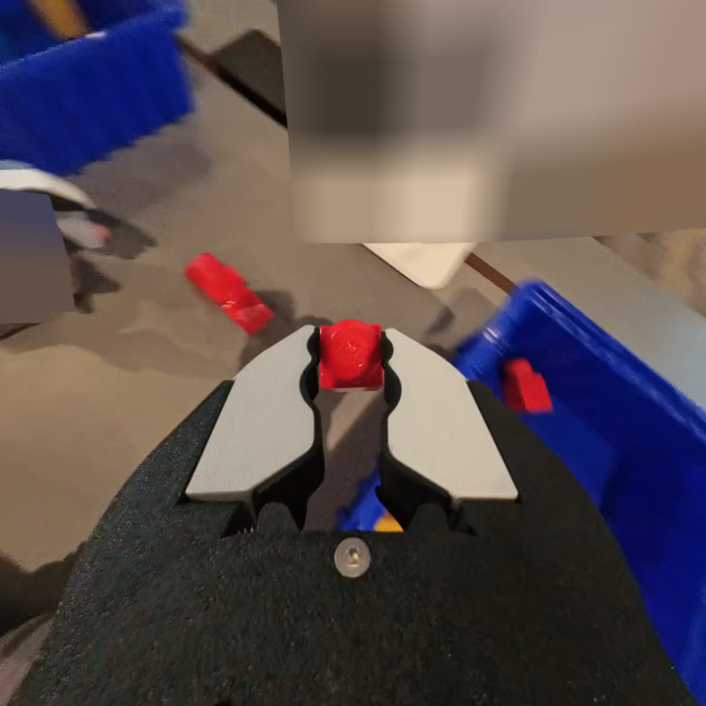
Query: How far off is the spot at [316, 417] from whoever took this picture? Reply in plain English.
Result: I'd say 8.0 centimeters.
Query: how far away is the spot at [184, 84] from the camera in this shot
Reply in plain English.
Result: The camera is 34.4 centimeters from the spot at [184, 84].
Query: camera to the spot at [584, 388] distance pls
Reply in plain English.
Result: Depth: 31.5 centimeters.
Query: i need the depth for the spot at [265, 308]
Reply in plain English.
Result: I'd say 29.2 centimeters.
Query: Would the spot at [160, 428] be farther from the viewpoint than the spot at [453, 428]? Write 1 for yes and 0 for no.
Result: 1
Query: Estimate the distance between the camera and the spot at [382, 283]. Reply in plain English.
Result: 36.1 centimeters.
